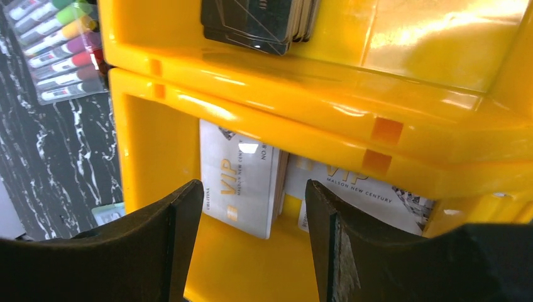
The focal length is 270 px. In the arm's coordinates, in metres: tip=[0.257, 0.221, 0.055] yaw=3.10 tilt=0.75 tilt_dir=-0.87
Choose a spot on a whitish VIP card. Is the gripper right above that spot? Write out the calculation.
Whitish VIP card: pixel (239, 160)
Where the gripper would land: (270, 173)
Offset right in the picture: about -0.020 m
Offset up in the picture: about 0.005 m
Picture right, in the arm's axes = (cos(yaw), sin(yaw)) = (cos(3.10), sin(3.10)) = (-0.999, 0.042)
Picture up, in the arm's axes = (-sin(yaw), cos(yaw)) = (-0.042, -0.999)
Move = offset right * picture right + offset up * picture up = -0.020 * (-0.999, 0.042) + 0.005 * (-0.042, -0.999) = (0.020, -0.006) m
Goal = tip + move = (0.257, 0.221) + (0.020, -0.006) = (0.277, 0.215) m
Distance to move = sqrt(0.020^2 + (-0.006)^2) = 0.021 m
Lined up (within 0.02 m)? 0.021 >= 0.02, so no
